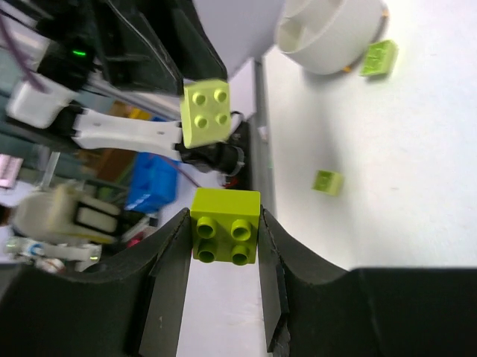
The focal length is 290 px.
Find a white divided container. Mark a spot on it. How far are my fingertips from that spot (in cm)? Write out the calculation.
Where the fingertips would meet: at (226, 215), depth ~ 14.9 cm
White divided container: at (323, 35), depth ~ 39.3 cm
Forward = object depth - fingertip depth = 39.3 - 14.9 = 24.4 cm
Right of the fingertips ~ 12.2 cm
Down from the fingertips ~ -21.7 cm
Distance = sqrt(forward**2 + right**2 + down**2) = sqrt(24.4**2 + 12.2**2 + (-21.7)**2) = 34.9 cm
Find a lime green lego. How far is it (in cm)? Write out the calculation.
Location: (224, 215)
Edges: (222, 261), (227, 189)
Span in the image = sqrt((227 - 222)**2 + (261 - 189)**2) = 72 px
True span ~ 3.5 cm
Depth = focal length * true span / span in the image = 290 * 3.5 / 72 = 14.1 cm
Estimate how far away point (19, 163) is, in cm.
286.0
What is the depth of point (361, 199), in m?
0.379
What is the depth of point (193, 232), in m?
0.133
